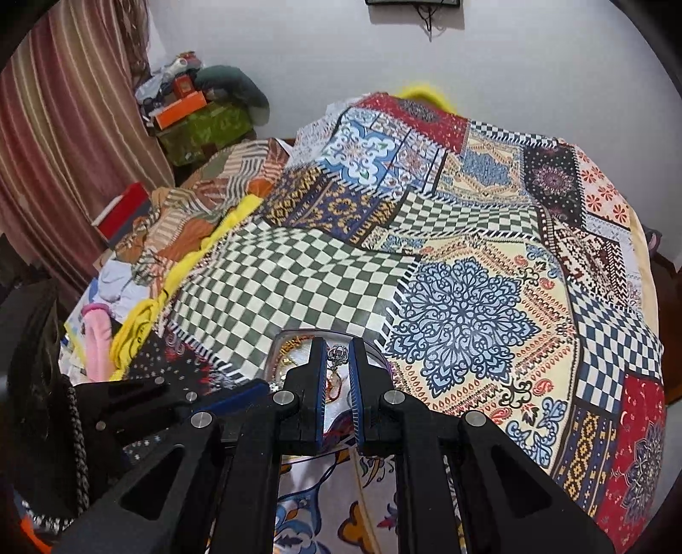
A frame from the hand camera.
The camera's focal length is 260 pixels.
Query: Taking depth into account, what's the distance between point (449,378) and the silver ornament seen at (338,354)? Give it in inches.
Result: That's roughly 3.5 inches.
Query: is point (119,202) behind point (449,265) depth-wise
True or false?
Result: True.
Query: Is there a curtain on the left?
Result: Yes, a striped curtain hangs on the left.
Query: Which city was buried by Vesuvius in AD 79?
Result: Pompeii was buried when Vesuvius erupted in AD 79.
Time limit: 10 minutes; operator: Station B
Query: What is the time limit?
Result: The time limit is 10 minutes.
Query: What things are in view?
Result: There is a black gripper, a small silver ornament, a container with jewellery, a patchwork-patterned bedspread, a striped curtain and a pile of clothes and fabrics.
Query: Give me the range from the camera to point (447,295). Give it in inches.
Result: 8.5 inches from the camera.
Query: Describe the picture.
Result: A black gripper holds a small shiny item above an open container on a bed with a colourful patchwork-patterned cover, with clothes piled to the left and a striped curtain behind.
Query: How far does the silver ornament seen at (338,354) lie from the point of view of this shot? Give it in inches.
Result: Depth: 7.8 inches.
